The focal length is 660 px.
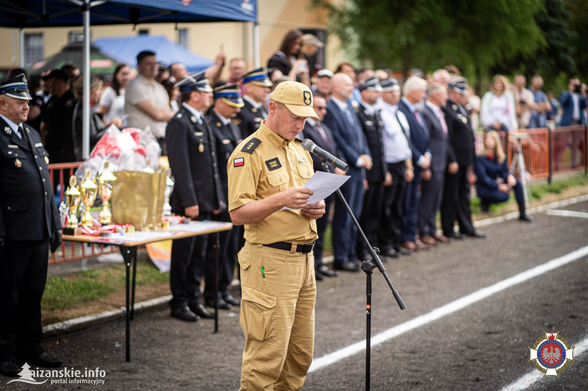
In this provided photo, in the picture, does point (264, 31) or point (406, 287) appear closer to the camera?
point (406, 287)

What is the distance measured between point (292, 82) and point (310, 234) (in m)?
0.98

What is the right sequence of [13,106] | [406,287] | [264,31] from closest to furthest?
[13,106] → [406,287] → [264,31]

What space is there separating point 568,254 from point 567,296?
2368mm

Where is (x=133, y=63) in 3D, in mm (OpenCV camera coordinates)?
(-5604, -4621, 22891)

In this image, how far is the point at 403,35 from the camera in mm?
18562

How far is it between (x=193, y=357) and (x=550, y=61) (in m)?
28.9

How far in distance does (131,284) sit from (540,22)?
2339cm

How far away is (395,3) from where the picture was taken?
1870 cm

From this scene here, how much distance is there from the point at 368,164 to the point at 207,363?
4.28 m

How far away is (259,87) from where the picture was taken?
7914 mm

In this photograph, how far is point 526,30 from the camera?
19.3m

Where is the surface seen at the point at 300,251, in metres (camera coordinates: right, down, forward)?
(0.04, 0.36, 4.18)

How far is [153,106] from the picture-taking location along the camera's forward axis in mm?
8984

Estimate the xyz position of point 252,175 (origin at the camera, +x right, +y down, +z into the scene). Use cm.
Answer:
(-25, -12, 405)

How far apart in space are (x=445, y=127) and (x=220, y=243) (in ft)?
16.1

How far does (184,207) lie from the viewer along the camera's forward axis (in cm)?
698

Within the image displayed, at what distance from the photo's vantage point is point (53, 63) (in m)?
17.7

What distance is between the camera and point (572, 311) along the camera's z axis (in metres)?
6.80

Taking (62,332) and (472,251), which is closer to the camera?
(62,332)

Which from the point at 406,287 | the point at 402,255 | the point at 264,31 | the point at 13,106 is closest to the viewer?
the point at 13,106

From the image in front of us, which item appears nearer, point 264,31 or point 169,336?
point 169,336

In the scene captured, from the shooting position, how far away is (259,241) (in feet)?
13.5
